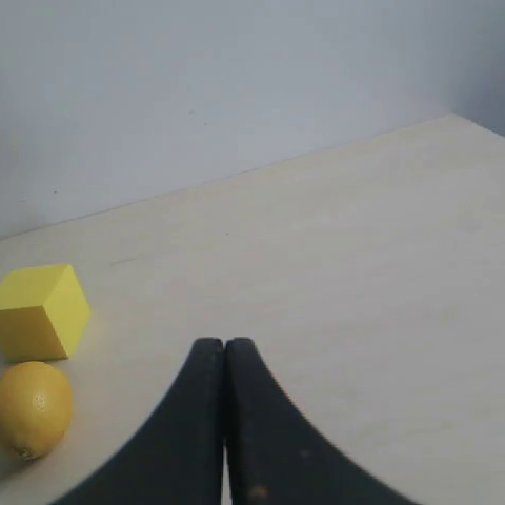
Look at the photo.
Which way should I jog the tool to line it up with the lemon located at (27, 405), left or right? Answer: Left.
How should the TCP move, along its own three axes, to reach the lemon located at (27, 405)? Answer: 12.3 cm left / 14.9 cm down / 17.8 cm forward.
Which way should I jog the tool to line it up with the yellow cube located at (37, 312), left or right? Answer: Left.
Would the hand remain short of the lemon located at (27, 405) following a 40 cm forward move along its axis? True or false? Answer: false
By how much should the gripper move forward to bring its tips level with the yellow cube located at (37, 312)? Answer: 27.3 cm.
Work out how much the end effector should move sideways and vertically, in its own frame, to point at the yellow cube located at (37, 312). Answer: 14.6 cm left / 13.5 cm down.
